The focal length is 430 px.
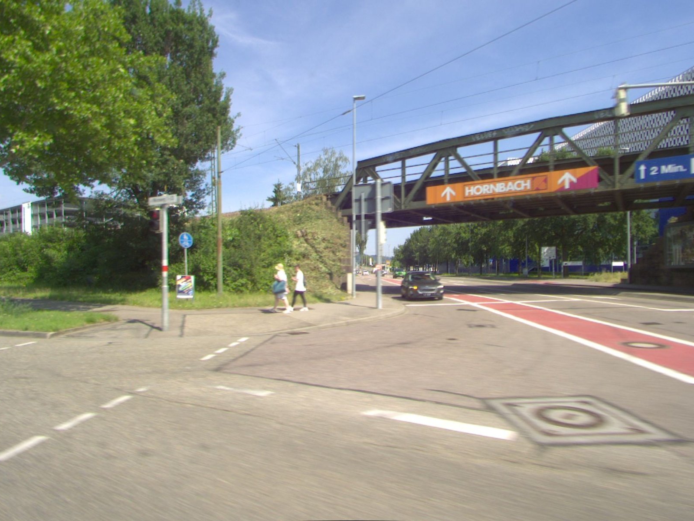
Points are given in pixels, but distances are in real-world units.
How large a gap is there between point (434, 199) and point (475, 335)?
1694 cm

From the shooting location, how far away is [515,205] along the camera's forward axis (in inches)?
1068

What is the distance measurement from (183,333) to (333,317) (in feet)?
14.2

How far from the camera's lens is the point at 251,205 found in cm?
2626

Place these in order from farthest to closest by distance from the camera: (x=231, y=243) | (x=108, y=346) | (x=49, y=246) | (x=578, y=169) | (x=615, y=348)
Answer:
(x=49, y=246)
(x=231, y=243)
(x=578, y=169)
(x=108, y=346)
(x=615, y=348)

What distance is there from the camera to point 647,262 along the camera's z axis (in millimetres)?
30892

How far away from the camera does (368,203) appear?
16128 millimetres

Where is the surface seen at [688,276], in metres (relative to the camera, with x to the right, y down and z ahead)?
(21.84, 0.98, 27.13)

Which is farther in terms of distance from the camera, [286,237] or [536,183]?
[286,237]

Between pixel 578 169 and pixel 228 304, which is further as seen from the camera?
pixel 578 169

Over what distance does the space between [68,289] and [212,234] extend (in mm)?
9484

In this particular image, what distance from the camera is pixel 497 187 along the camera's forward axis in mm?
23502

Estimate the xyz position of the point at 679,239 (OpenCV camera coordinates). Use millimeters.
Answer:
(21572, -1278, 27546)

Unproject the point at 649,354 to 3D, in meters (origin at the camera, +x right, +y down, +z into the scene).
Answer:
(5.22, 1.57, 7.29)

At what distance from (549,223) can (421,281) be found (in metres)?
34.1

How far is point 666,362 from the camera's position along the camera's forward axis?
6693 millimetres

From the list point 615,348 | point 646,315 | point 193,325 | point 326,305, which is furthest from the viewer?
point 326,305

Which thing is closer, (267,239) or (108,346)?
(108,346)

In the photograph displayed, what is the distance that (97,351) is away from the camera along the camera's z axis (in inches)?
324

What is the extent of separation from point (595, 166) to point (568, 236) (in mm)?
32516

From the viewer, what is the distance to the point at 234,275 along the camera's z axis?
21.9 m

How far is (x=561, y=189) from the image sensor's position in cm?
2168

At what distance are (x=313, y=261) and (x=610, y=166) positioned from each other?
16.2 meters
